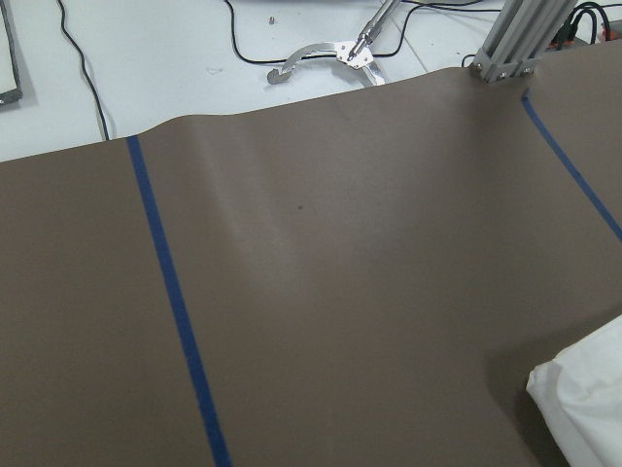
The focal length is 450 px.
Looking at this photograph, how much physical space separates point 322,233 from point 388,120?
14.9 cm

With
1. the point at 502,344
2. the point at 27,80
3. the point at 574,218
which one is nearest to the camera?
the point at 502,344

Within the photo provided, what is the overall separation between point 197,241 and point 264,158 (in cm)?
10.2

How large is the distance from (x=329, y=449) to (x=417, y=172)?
25.3cm

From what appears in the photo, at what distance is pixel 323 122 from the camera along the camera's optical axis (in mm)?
443

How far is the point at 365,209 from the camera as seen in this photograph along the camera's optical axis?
401mm

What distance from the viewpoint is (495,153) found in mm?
450

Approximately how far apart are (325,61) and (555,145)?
0.322m

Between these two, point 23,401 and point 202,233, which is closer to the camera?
point 23,401

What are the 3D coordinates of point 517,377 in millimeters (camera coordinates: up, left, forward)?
(-108, -157, 344)

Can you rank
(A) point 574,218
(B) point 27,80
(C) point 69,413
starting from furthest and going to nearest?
1. (B) point 27,80
2. (A) point 574,218
3. (C) point 69,413

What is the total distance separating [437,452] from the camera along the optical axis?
0.314 meters

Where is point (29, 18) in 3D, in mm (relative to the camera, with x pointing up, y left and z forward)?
(295, 383, 609)

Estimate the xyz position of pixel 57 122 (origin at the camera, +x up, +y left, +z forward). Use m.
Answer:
(0.135, 0.301, 0.535)

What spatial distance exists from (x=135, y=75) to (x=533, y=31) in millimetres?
466

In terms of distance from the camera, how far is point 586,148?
0.467 metres

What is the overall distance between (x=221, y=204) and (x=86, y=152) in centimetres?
12.8

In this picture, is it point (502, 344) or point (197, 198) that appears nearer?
point (502, 344)

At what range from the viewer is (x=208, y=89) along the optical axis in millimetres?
585

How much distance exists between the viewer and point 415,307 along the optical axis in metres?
0.362

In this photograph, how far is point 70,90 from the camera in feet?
1.835

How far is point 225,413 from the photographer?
0.310 meters

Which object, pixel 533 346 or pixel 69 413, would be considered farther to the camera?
pixel 533 346
